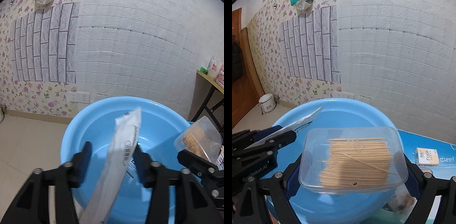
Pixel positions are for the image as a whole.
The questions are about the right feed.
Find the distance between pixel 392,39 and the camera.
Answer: Estimated at 47.0 centimetres.
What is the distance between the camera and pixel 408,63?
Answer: 50.7 centimetres.
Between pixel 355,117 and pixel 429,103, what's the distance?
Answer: Straight line: 60.9 centimetres.
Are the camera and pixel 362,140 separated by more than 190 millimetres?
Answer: no
